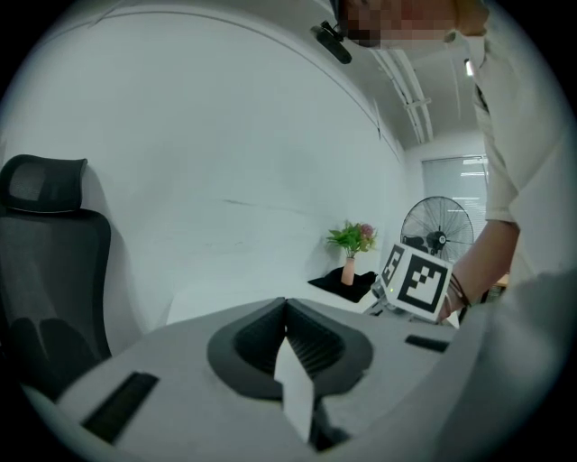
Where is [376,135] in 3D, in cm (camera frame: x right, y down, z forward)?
(88.4, -96.4, 106.8)

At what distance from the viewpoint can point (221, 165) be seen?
1.244 ft

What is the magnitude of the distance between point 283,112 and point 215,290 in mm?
752

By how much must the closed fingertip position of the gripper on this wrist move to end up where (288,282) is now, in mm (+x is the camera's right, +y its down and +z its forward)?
(-8, 168, 448)

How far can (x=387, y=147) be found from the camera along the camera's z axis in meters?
1.263

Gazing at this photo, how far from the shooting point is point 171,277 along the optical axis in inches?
12.52

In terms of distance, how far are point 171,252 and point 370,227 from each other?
789 mm

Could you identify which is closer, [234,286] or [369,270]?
[234,286]

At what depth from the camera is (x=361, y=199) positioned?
86.0 cm

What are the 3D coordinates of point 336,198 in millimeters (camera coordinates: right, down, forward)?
(258, -173, 700)

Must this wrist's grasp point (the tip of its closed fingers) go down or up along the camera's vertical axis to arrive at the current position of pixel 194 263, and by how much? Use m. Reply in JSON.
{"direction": "down", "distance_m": 0.043}

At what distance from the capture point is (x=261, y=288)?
48.6 centimetres

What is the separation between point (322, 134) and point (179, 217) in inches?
29.00

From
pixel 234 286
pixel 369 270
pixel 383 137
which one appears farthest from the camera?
pixel 383 137

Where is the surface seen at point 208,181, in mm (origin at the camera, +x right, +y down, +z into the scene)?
(-242, -149, 364)

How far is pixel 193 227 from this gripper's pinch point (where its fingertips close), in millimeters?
380

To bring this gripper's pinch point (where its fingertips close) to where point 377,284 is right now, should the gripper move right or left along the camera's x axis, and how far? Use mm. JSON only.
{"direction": "right", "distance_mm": 120}

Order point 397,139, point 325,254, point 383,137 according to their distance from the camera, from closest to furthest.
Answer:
point 325,254 → point 383,137 → point 397,139

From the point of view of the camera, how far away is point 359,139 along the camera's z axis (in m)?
0.849

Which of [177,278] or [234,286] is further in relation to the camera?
[234,286]

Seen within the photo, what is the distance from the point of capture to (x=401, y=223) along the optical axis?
161.7cm

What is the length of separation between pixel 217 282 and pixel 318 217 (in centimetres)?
49.7

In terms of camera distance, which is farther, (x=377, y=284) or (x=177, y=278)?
(x=177, y=278)

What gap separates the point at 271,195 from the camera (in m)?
0.485

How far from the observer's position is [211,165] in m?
0.362

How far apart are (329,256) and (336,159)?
54.4 cm

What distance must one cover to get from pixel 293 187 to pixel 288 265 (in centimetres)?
32.2
